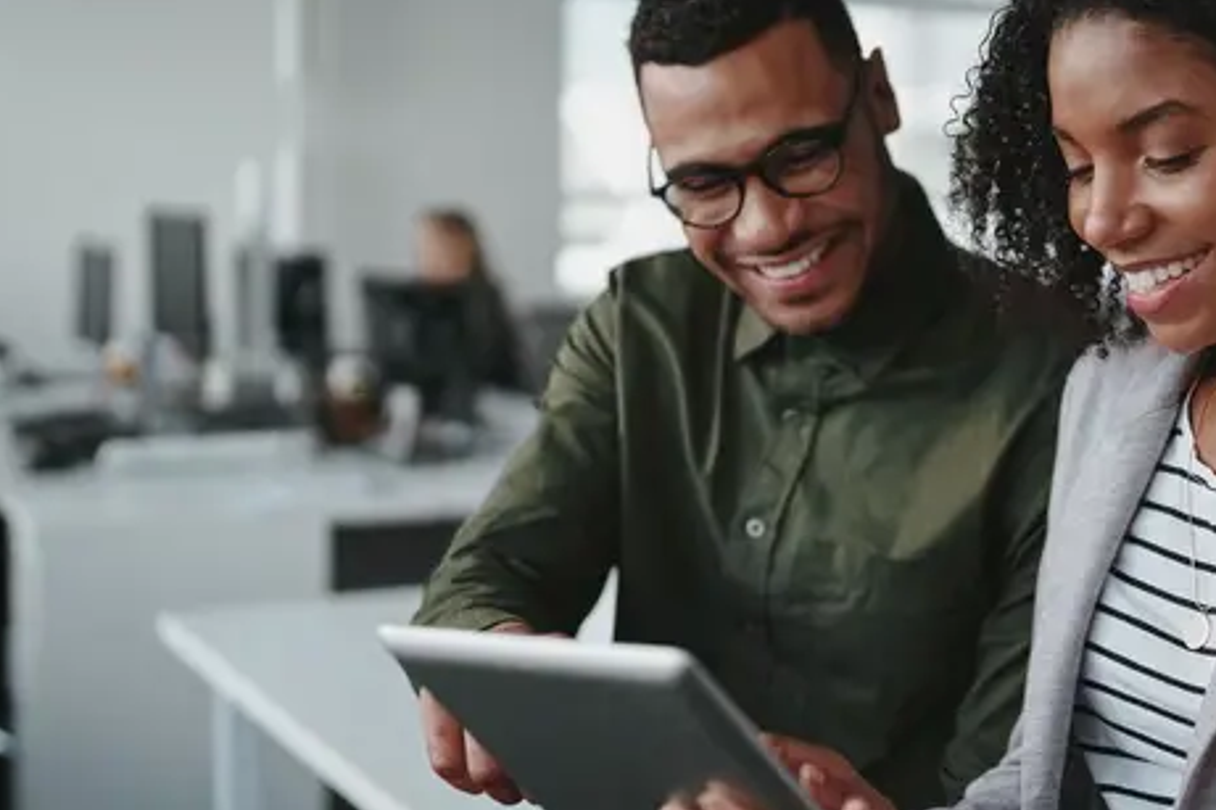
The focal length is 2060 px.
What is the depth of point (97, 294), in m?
7.051
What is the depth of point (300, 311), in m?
6.004
